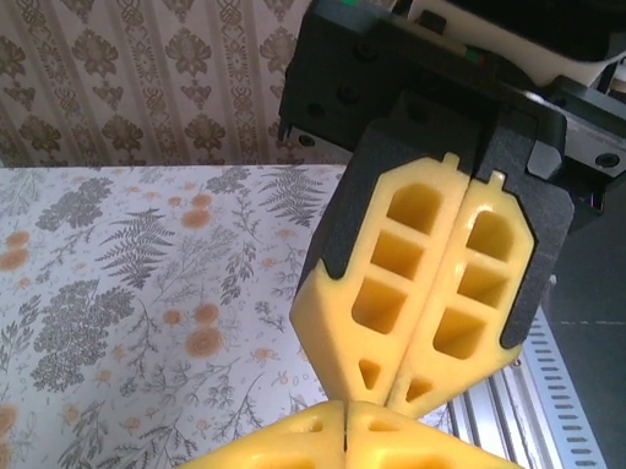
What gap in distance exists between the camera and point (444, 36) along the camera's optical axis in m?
0.127

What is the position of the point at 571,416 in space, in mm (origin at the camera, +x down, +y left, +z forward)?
(177, -251, 444)

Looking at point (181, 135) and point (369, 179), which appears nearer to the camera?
point (369, 179)

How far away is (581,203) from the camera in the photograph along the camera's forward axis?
139 millimetres

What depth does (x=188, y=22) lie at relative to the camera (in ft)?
2.306

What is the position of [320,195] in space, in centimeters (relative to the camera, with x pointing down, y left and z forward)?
(-5.8, -1.2, 71.9)

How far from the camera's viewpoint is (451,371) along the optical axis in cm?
10.3

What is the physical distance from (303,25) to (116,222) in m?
0.639

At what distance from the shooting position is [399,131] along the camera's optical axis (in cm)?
10.8

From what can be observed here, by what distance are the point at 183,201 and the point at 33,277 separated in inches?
8.59

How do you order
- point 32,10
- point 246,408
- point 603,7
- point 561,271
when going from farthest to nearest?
point 32,10
point 561,271
point 246,408
point 603,7

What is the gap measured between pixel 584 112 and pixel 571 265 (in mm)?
541

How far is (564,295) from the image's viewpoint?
557 millimetres

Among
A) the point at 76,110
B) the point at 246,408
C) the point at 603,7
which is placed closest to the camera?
the point at 603,7

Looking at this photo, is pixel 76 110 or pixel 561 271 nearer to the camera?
pixel 561 271

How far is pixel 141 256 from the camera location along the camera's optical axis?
633mm

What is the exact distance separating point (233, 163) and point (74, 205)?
0.879 ft

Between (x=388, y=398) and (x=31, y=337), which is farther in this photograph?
(x=31, y=337)

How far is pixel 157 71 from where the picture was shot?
0.753 metres

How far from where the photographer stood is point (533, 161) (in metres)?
0.110

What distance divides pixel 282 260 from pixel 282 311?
0.085 meters

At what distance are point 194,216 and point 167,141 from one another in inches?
8.39

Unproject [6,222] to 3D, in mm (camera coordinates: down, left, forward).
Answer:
(-17, 437, 698)
